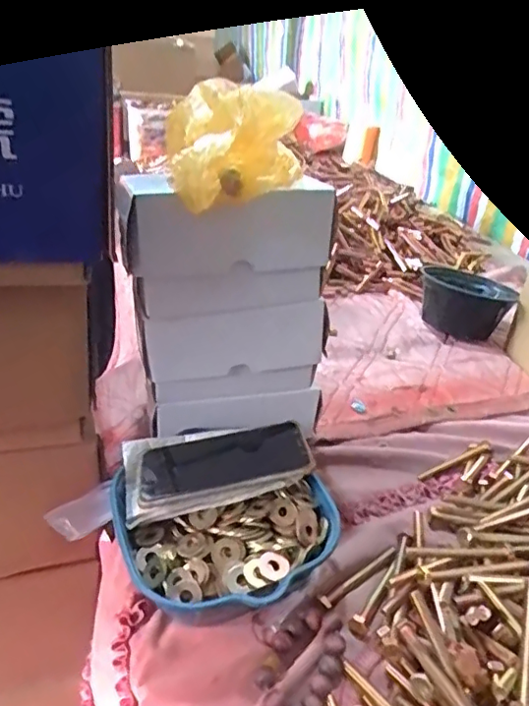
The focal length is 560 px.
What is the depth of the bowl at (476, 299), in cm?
95.1
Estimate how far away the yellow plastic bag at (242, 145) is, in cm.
46.9
